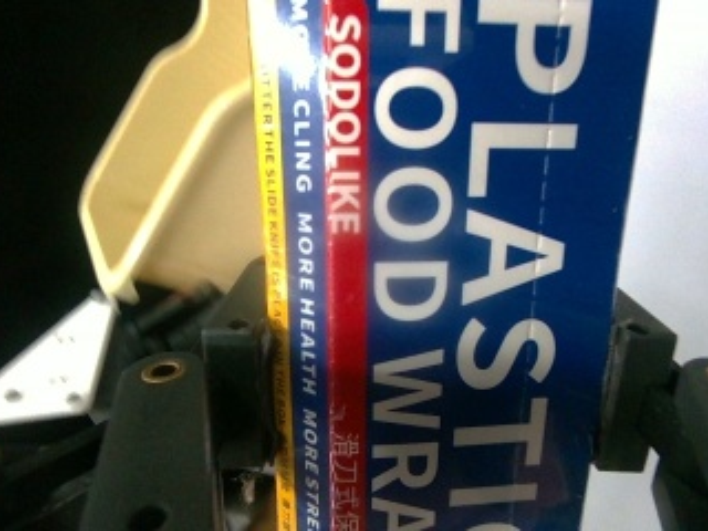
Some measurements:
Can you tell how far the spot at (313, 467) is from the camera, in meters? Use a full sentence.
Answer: The z-distance from the camera to the spot at (313, 467) is 0.078 meters.
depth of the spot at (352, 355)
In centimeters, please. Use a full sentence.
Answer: The distance from the camera to the spot at (352, 355) is 7.2 centimeters.
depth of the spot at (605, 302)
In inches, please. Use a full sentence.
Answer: From the viewpoint of this photo, the spot at (605, 302) is 2.8 inches away.
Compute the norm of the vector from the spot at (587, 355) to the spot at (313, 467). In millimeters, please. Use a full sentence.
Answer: The estimated distance from the spot at (313, 467) to the spot at (587, 355) is 47 millimeters.
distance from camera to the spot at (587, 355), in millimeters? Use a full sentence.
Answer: The spot at (587, 355) appears at a camera distance of 73 millimeters.
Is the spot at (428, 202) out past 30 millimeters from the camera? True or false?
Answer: true
